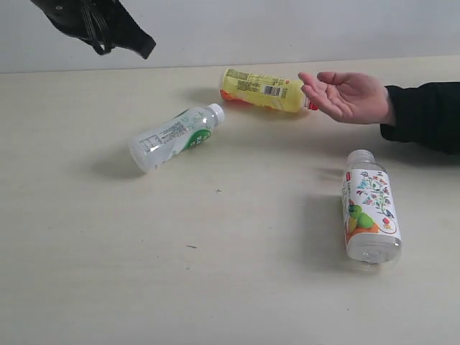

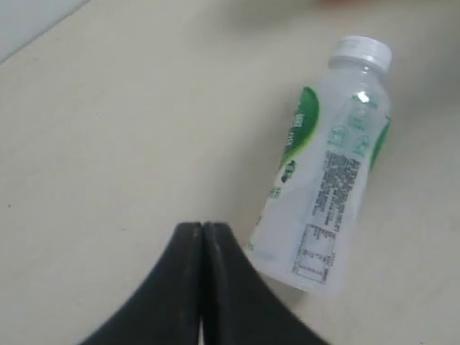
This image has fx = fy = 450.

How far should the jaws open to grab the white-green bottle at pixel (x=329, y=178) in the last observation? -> around 5.5 centimeters
